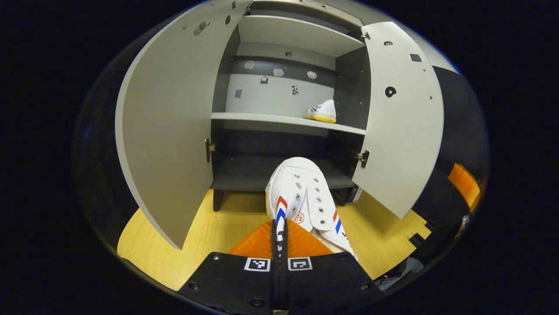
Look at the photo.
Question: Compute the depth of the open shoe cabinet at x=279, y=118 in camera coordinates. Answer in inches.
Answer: 12.5 in

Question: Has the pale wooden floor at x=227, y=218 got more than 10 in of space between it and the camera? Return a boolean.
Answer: True

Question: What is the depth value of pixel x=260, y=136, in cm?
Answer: 57.9 cm

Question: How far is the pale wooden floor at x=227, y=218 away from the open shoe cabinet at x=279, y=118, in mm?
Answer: 336 mm

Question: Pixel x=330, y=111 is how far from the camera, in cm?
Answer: 33.4 cm

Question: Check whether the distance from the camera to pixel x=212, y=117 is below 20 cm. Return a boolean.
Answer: False

